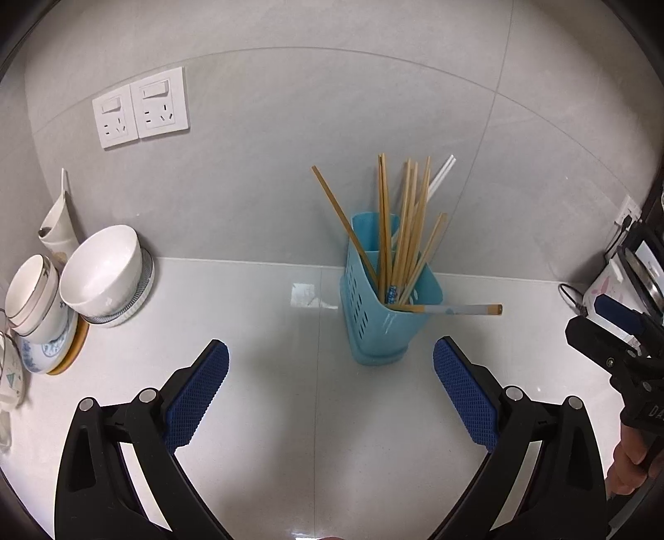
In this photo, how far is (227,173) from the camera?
30.4 cm

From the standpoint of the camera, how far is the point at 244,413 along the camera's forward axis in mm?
267

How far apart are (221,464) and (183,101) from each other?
1.413ft

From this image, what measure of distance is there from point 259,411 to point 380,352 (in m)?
0.169

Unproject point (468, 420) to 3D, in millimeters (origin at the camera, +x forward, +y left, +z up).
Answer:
(72, -51, -54)

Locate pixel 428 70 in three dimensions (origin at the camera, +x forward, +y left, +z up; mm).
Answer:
(202, -111, 226)

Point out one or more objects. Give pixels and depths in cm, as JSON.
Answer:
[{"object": "white chopstick", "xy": [442, 174], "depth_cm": 29.0}]

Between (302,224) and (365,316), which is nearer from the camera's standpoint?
(365,316)

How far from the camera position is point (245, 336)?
13.31 inches

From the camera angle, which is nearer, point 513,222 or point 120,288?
point 120,288

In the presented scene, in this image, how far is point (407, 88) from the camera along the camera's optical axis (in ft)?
0.731

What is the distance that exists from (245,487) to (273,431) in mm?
82

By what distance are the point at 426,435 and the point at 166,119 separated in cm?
51.8

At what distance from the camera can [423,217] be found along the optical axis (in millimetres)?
287

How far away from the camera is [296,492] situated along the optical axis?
208 millimetres

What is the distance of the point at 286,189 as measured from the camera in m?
0.328

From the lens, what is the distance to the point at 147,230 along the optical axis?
0.367 meters

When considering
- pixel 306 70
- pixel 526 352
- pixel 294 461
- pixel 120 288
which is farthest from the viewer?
pixel 526 352
